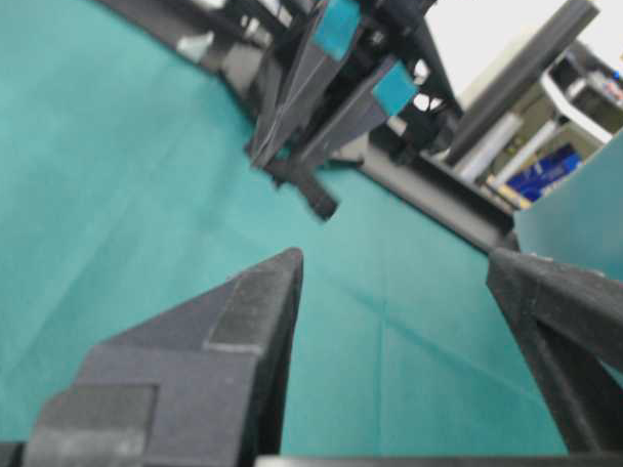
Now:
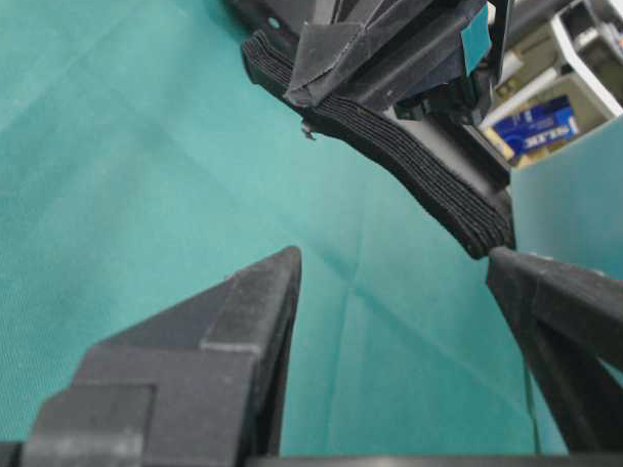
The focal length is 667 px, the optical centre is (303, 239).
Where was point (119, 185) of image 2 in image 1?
[192, 260]
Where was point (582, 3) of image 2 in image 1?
[566, 58]
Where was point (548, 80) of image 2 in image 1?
[549, 132]
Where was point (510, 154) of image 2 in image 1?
[527, 205]
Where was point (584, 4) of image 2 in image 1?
[567, 59]
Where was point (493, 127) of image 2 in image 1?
[507, 183]
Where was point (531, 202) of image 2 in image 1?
[534, 236]
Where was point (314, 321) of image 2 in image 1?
[356, 346]
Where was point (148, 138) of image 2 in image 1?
[206, 224]
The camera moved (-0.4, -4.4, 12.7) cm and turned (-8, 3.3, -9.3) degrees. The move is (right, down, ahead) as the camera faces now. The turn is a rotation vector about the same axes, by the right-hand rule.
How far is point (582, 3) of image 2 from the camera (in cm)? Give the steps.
Same point in image 1: (566, 58)
Lens distortion: small
With the camera's turn undone = (566, 58) rotated by (8, -3.3, 9.3) degrees = (567, 3)
Parallax in x = 567 - 582 = -15 px
Pixels from centre = 567 - 303 = 264 px
Depth = (focal length * move right - pixels from centre * move ahead) / parallax = (667 * (-0.4) - 264 * 12.7) / (-15) = (-266.8 - 3352.8) / (-15) = -3619.6 / (-15) = 241.3 cm
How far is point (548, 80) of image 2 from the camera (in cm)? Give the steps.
Same point in image 1: (549, 132)
Lens distortion: small
With the camera's turn undone = (549, 132) rotated by (8, -3.3, 9.3) degrees = (534, 76)
Parallax in x = 534 - 548 = -14 px
Pixels from centre = 534 - 303 = 231 px
Depth = (focal length * move right - pixels from centre * move ahead) / parallax = (667 * (-0.4) - 231 * 12.7) / (-14) = (-266.8 - 2933.7) / (-14) = -3200.5 / (-14) = 228.6 cm
